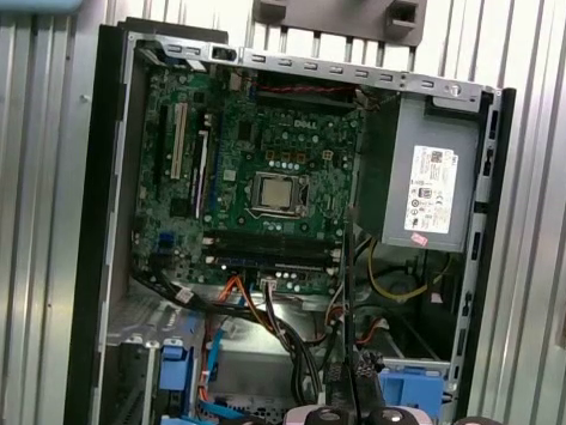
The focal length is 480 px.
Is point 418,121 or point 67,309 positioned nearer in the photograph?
point 418,121

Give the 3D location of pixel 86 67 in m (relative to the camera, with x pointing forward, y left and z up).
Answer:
(0.555, 0.224, 0.166)

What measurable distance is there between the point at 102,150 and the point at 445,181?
0.981 feet

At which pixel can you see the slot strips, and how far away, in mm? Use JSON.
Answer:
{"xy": [262, 252], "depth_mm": 562}

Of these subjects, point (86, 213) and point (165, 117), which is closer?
point (86, 213)

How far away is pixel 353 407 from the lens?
5.14 inches

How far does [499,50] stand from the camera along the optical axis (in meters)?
0.567

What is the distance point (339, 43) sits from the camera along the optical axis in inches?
22.01

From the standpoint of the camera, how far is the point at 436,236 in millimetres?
432

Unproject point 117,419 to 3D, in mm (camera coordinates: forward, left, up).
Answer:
(508, 169, -213)

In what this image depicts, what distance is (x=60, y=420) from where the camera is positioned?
0.603 meters

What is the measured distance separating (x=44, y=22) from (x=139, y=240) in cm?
27.0

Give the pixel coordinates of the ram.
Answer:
[348,308]

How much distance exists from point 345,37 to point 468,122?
0.211 metres

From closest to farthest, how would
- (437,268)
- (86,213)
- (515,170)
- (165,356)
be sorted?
(86,213)
(165,356)
(437,268)
(515,170)

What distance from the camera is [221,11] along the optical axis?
1.808 feet

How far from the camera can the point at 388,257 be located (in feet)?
1.932

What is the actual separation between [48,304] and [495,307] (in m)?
0.561

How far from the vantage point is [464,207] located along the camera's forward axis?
42.9 cm
